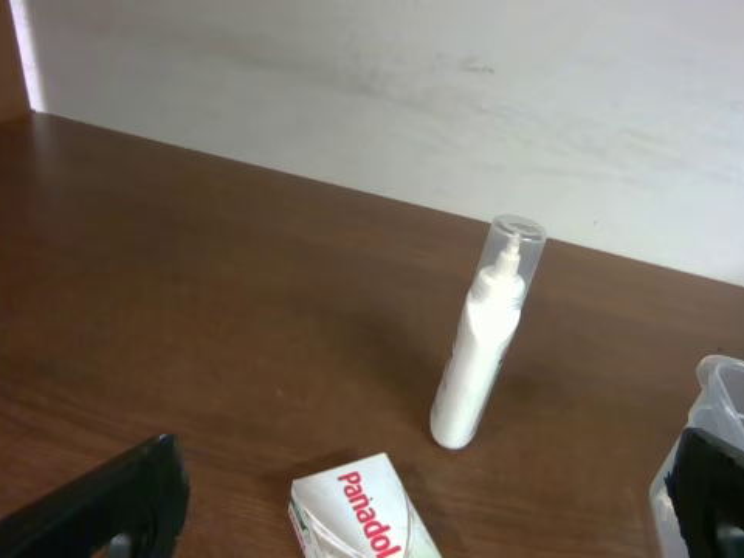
quick one: wrist camera frame, up or down for the fingers to point at the white Panadol box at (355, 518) Down
Give the distance from the end effector fingertips to the white spray bottle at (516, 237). Approx. 175 millimeters
Side offset from my fingertips to the white Panadol box? Left: 35 millimeters
How far does the hand need to go straight ahead to be even with the white Panadol box? Approx. 86 millimeters
